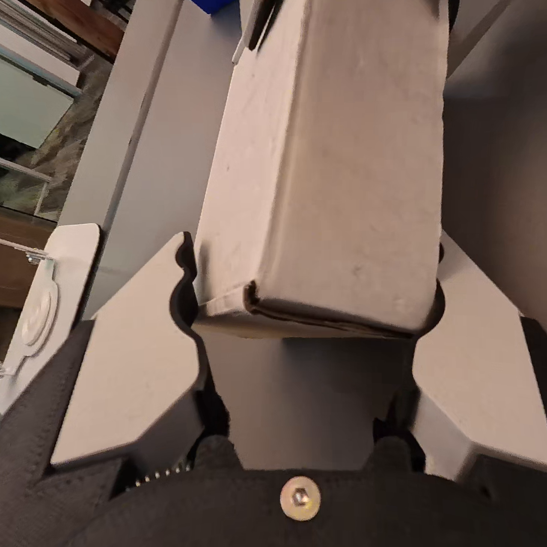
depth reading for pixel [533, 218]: 12 cm
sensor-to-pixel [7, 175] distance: 505 cm
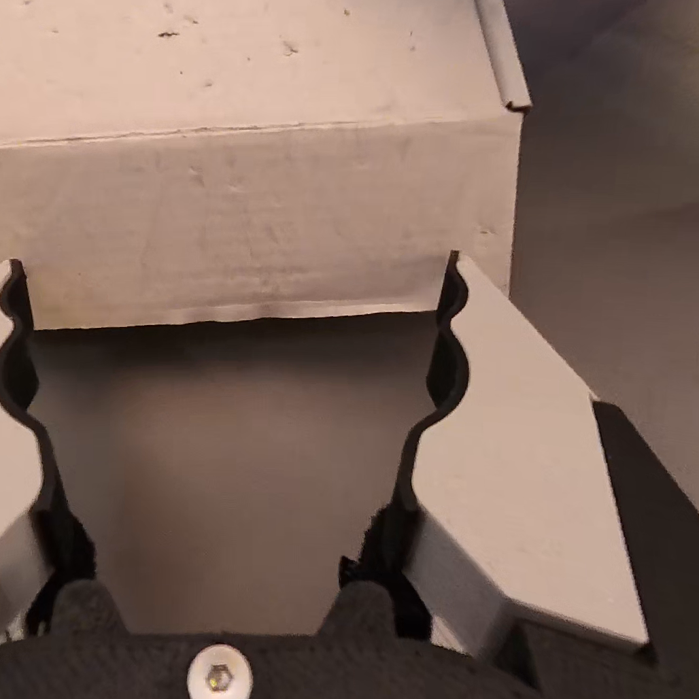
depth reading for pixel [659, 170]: 22 cm
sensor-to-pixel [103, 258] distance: 13 cm
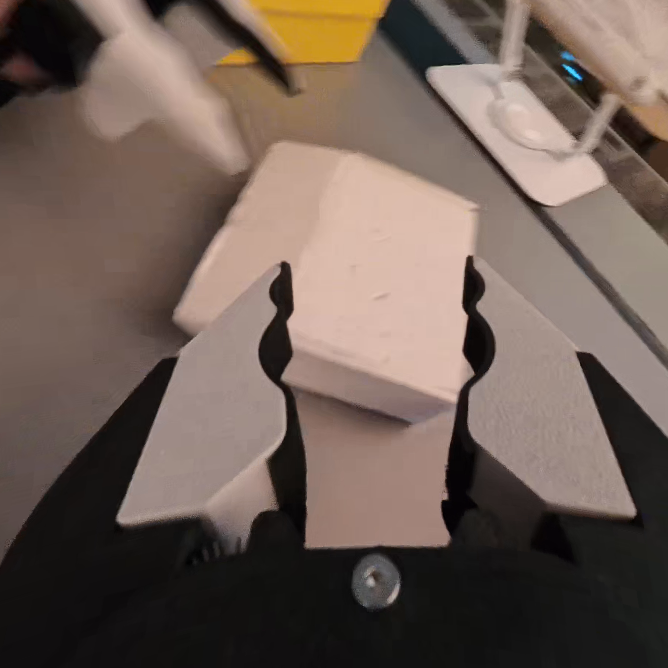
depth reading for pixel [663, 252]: 43 cm
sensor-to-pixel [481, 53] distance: 52 cm
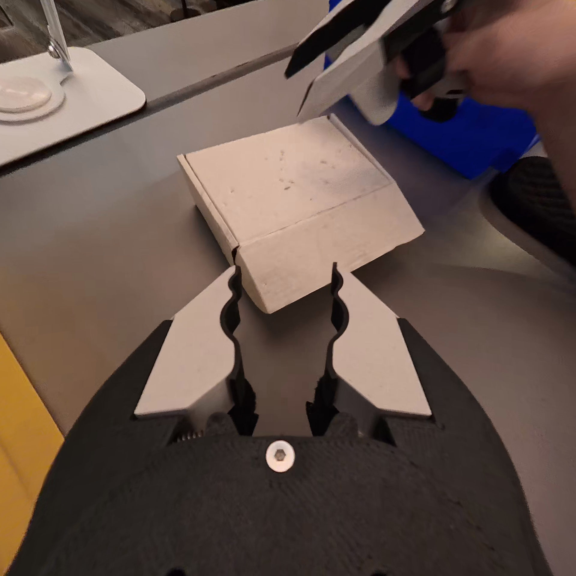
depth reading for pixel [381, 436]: 6 cm
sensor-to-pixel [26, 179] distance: 24 cm
